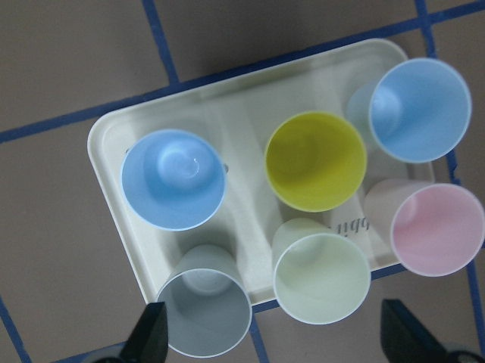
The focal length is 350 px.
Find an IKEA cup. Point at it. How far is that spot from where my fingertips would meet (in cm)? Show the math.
Where the fingertips would meet: at (271, 308), depth ≈ 16.0 cm
IKEA cup: at (432, 223), depth ≈ 29.2 cm
Forward = object depth - fingertip depth = 29.2 - 16.0 = 13.2 cm
Right of the fingertips ≈ 14.3 cm
Down from the fingertips ≈ -2.4 cm
Straight-line distance = sqrt(forward^2 + right^2 + down^2) = sqrt(13.2^2 + 14.3^2 + (-2.4)^2) = 19.6 cm
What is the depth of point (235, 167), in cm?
31.6
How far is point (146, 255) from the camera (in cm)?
32.7
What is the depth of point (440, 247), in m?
0.28
